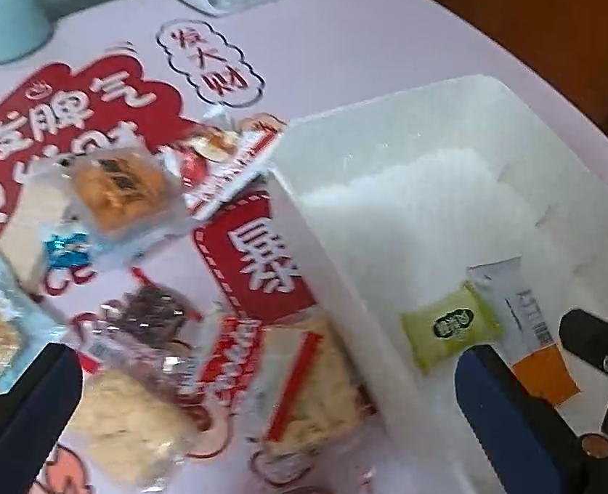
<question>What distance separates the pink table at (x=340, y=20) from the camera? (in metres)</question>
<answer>0.587</answer>
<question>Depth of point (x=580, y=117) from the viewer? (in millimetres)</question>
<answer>517</answer>
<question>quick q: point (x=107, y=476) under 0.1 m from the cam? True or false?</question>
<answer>false</answer>
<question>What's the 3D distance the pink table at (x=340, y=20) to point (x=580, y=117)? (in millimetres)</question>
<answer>372</answer>
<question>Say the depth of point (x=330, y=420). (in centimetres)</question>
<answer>26.5</answer>
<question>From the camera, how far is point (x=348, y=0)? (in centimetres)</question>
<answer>63.1</answer>
